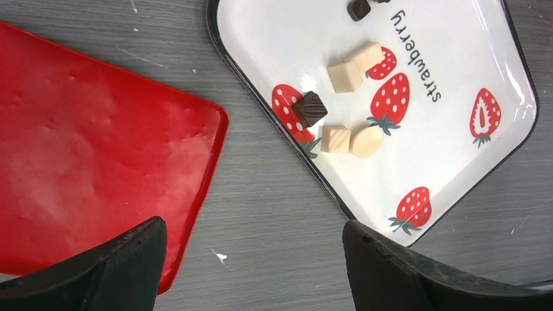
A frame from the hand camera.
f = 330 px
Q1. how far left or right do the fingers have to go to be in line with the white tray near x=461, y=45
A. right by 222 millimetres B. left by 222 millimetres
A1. A

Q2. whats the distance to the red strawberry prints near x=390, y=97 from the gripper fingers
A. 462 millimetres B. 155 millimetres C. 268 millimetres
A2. C

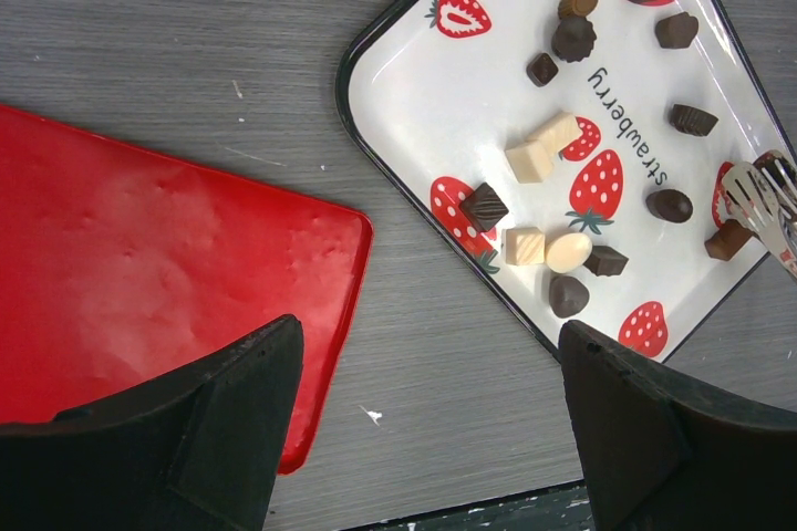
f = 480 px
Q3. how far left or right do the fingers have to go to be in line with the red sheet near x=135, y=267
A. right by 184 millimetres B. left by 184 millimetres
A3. B

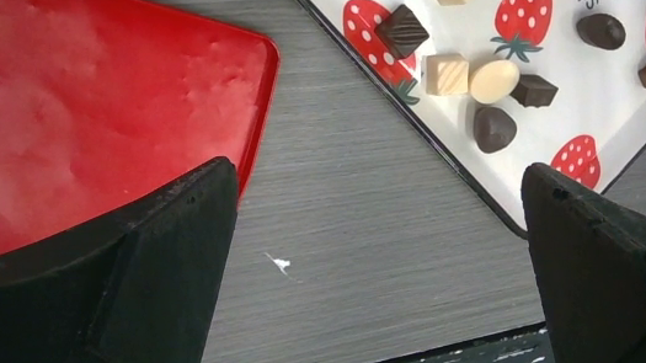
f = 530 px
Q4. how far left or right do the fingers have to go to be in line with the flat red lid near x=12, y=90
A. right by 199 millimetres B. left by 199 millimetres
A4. B

